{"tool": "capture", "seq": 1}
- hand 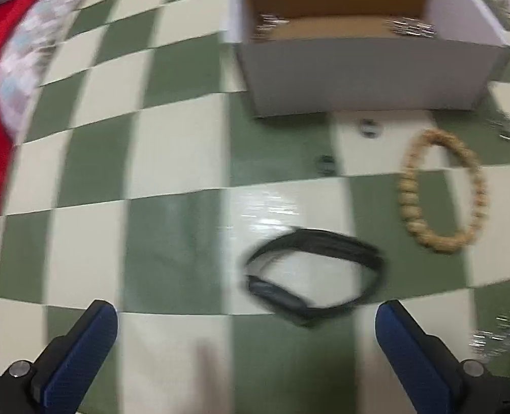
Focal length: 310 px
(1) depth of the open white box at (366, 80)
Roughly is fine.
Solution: 0.17 m.
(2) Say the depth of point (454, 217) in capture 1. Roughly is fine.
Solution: 0.17 m.
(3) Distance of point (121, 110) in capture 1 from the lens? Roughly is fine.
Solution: 0.24 m.
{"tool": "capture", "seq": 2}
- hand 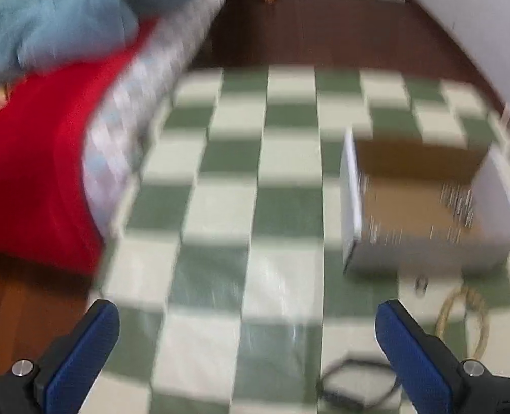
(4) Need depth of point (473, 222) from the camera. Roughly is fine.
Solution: 0.30 m.
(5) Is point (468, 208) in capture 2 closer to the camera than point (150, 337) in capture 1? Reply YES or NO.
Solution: NO.
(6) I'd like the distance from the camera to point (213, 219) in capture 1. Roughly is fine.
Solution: 0.20 m.
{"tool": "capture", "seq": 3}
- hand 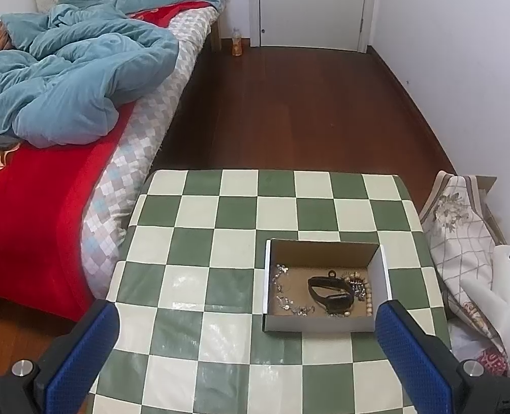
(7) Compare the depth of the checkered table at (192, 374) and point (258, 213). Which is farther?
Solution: Point (258, 213).
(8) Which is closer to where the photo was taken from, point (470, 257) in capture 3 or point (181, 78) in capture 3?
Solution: Point (470, 257) in capture 3.
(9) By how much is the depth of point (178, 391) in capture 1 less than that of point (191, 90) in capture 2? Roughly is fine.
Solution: 0.32 m.
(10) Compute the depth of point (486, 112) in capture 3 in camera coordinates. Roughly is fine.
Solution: 0.93 m.
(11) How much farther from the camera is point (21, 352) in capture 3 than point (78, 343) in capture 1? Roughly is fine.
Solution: 0.68 m.
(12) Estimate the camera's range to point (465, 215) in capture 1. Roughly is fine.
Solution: 0.17 m.
